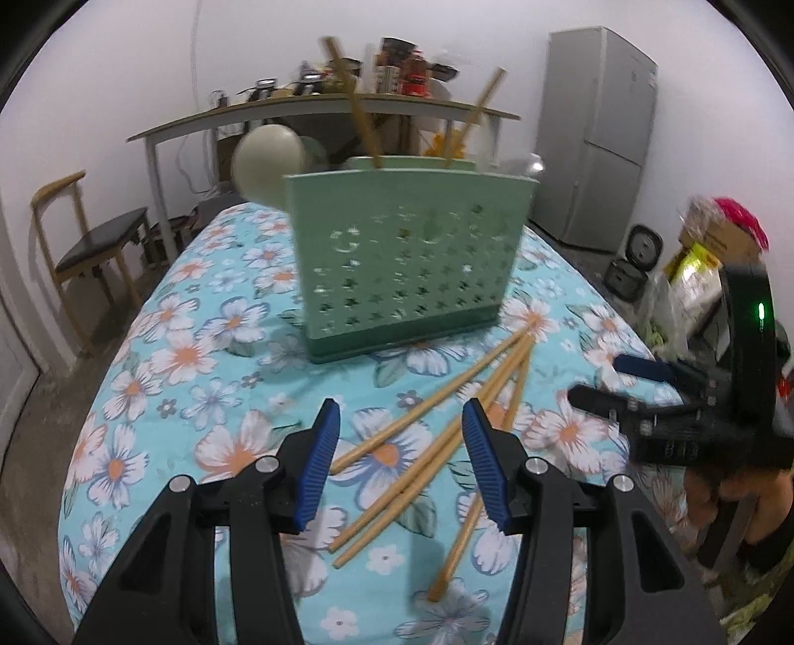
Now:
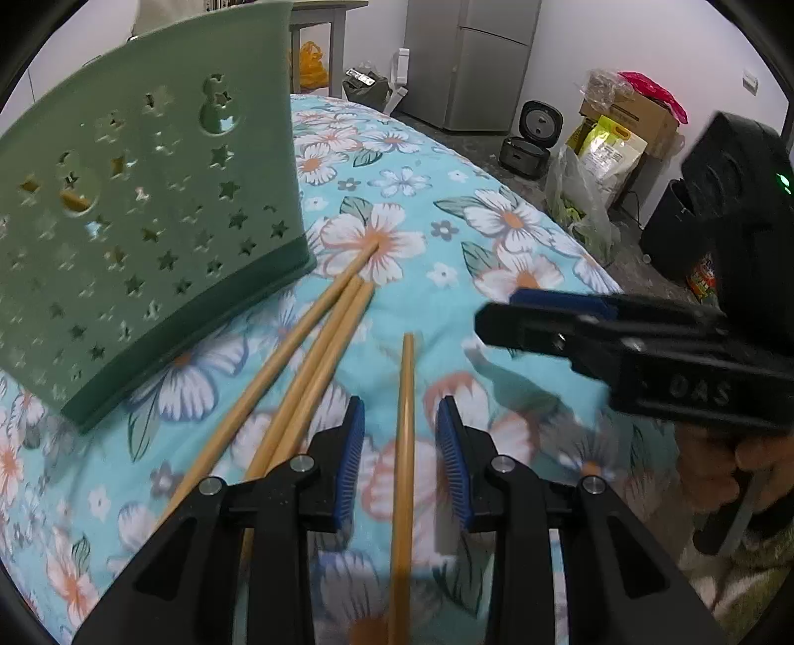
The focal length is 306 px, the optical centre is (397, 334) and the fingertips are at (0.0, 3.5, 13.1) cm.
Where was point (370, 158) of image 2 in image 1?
[529, 266]
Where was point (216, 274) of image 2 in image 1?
[441, 310]
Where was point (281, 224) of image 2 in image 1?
[488, 295]
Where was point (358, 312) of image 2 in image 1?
[526, 351]
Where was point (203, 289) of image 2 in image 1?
[433, 314]
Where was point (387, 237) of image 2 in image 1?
[540, 319]
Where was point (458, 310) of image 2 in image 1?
[574, 363]
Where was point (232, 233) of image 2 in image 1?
[459, 291]
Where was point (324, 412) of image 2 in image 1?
[507, 391]
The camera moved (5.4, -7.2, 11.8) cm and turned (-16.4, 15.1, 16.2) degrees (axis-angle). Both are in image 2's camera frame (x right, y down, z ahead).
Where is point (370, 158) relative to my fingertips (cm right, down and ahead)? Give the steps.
In image 1: (529, 266)
Lens distortion: too large to triangulate
Estimated depth ≈ 23.1 cm
Right of the camera ≈ -2.3 cm
Down from the camera ≈ -15.1 cm
From the fingertips = (right, down, depth) − fingertips = (-2.3, -15.1, 23.1) − (0.0, 3.5, 13.1) = (-2.3, -18.6, 10.0) cm
Between the fingers? no
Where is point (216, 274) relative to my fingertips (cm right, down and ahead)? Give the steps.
In image 1: (441, 310)
Lens distortion: too large to triangulate
Estimated depth ≈ 12.5 cm
Right of the camera ≈ -8.6 cm
Down from the camera ≈ -2.9 cm
From the fingertips = (right, down, depth) − fingertips = (-8.6, -2.9, 12.5) − (0.0, 3.5, 13.1) = (-8.6, -6.4, -0.6) cm
Between the fingers? no
